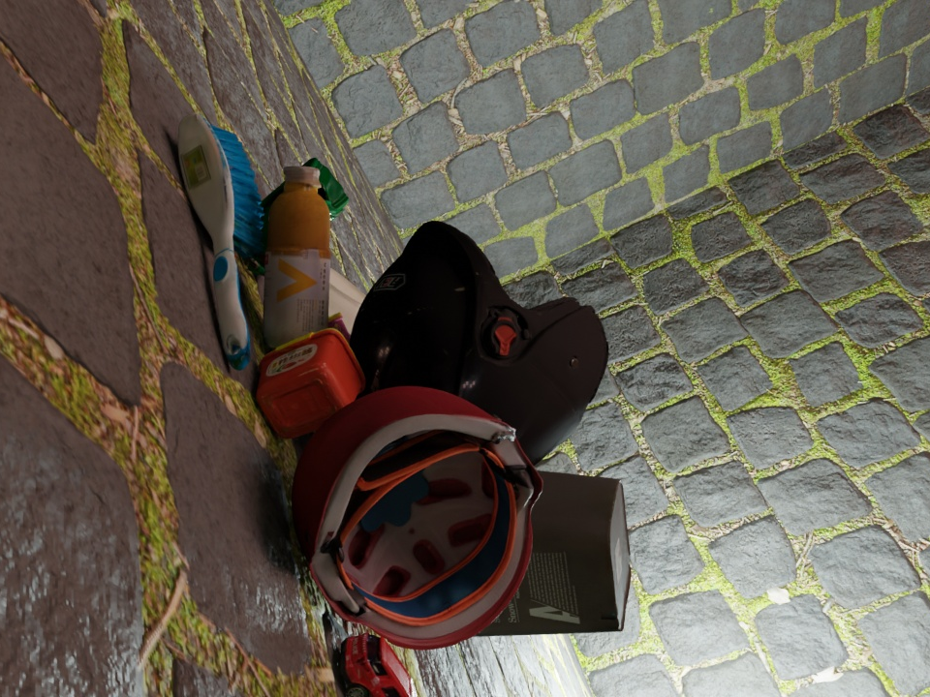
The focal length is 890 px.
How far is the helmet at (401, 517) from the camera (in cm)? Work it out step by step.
Opposite edges: (416, 386), (416, 649)
Physical span parallel to the image plane: about 22.9 cm
Span in pixels = 649 - 386 = 263 px
Depth = focal length * physical span / span in pixels = 890 * 22.9 / 263 = 77.5 cm
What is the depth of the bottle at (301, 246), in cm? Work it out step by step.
Opposite edges: (300, 166), (293, 340)
Physical span parallel to the image plane: about 18.0 cm
Span in pixels = sqrt((300 - 293)^2 + (340 - 166)^2) = 174 px
Depth = focal length * physical span / span in pixels = 890 * 18.0 / 174 = 92.1 cm
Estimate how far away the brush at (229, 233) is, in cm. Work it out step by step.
Opposite edges: (192, 115), (248, 364)
Physical span parallel to the image plane: about 25.2 cm
Span in pixels = sqrt((248 - 192)^2 + (364 - 115)^2) = 255 px
Depth = focal length * physical span / span in pixels = 890 * 25.2 / 255 = 88.0 cm
